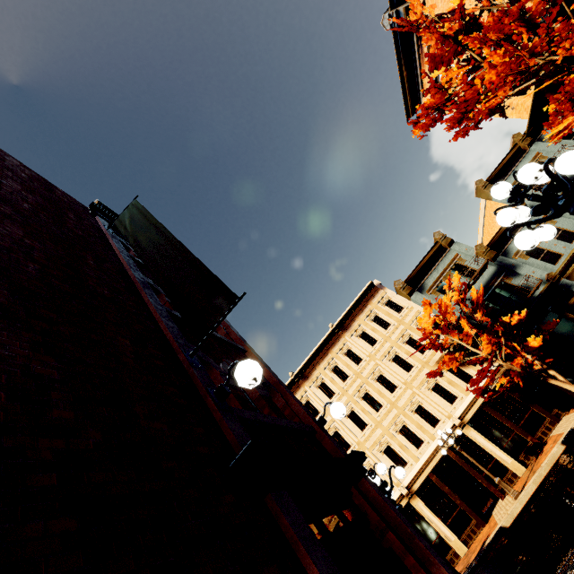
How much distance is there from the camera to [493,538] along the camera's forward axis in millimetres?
11648

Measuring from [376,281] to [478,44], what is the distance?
54.6 feet

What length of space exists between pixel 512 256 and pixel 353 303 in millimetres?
11032

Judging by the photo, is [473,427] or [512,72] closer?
[512,72]

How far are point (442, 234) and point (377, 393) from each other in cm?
1274

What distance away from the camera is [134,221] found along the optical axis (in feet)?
21.2

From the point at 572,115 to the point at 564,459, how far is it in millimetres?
12180

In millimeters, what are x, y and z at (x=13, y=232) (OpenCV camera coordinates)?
(-3114, -617, 3262)

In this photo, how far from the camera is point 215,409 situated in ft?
9.90

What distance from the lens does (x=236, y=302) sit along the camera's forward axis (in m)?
3.74

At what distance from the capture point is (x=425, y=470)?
16562 millimetres

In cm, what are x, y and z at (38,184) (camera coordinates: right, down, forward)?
(-527, -217, 608)

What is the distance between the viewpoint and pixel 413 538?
13.3 feet

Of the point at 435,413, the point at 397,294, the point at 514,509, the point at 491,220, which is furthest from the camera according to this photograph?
the point at 491,220

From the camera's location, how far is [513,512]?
11.7m

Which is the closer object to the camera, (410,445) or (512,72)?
(512,72)

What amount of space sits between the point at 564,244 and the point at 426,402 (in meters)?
13.4

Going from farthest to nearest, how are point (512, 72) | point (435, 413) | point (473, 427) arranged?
point (435, 413), point (473, 427), point (512, 72)

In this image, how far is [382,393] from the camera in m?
19.5

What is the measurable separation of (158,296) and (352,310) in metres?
18.8

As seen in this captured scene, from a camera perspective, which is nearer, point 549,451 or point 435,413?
point 549,451

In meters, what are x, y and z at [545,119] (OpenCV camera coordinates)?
(20.60, -13.31, 22.84)

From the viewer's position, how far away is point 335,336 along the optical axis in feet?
75.4
